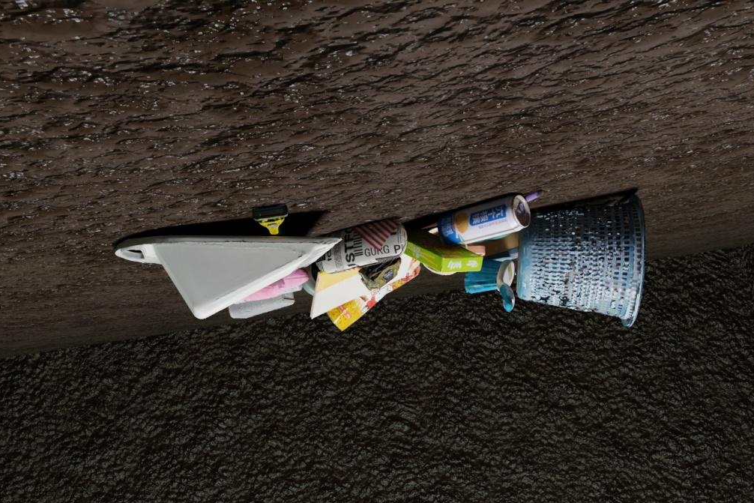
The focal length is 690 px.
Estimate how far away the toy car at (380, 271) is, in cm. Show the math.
Endpoints: (359, 273), (401, 260)
Physical span ≈ 7.3 cm
Span in pixels = √((401 - 359)² + (273 - 260)²) = 44 px
Depth = focal length × physical span / span in pixels = 690 × 7.3 / 44 = 114.5 cm
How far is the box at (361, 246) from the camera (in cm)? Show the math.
Endpoints: (315, 262), (406, 239)
Physical span ≈ 14.5 cm
Span in pixels = √((406 - 315)² + (262 - 239)²) = 94 px
Depth = focal length × physical span / span in pixels = 690 × 14.5 / 94 = 106.4 cm
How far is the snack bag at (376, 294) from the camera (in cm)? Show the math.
Endpoints: (332, 323), (416, 260)
Physical span ≈ 20.3 cm
Span in pixels = √((416 - 332)² + (323 - 260)²) = 105 px
Depth = focal length × physical span / span in pixels = 690 × 20.3 / 105 = 133.4 cm
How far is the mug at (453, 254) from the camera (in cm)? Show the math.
Endpoints: (415, 238), (480, 269)
Physical span ≈ 13.0 cm
Span in pixels = √((480 - 415)² + (269 - 238)²) = 72 px
Depth = focal length × physical span / span in pixels = 690 × 13.0 / 72 = 124.6 cm
